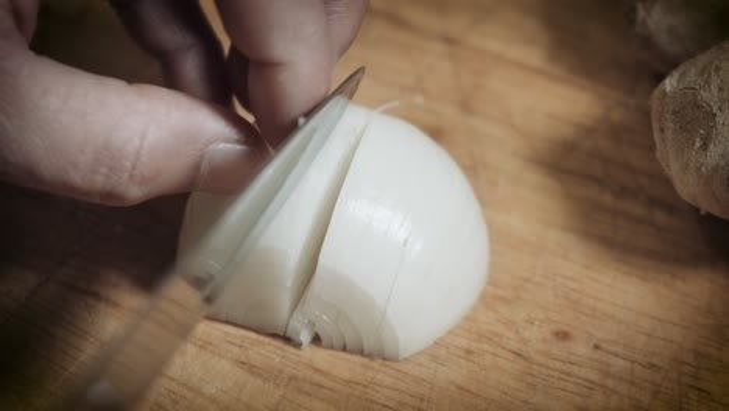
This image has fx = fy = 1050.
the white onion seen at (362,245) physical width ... 7 cm.
